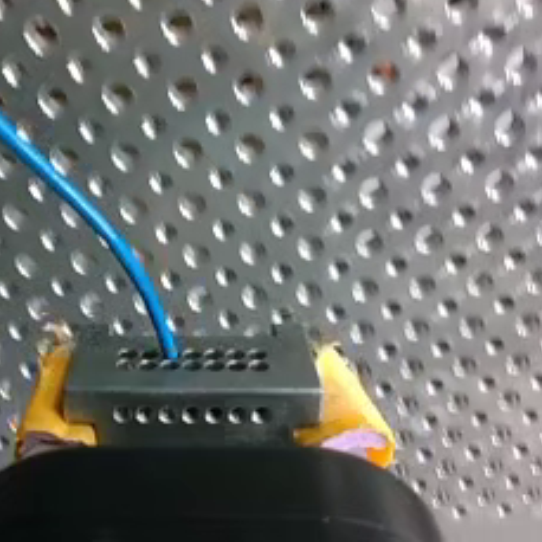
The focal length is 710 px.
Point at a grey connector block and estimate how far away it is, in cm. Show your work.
Position in the image: (230, 394)
Edge pixels: (67, 387), (318, 384)
Span in the image = √((318 − 67)² + (387 − 384)²) = 251 px
Actual span ≈ 4.2 cm
Depth = focal length × actual span ÷ span in the image = 710 × 4.2 ÷ 251 = 11.9 cm
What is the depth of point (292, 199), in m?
0.238
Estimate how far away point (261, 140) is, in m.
0.228
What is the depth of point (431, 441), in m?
0.303
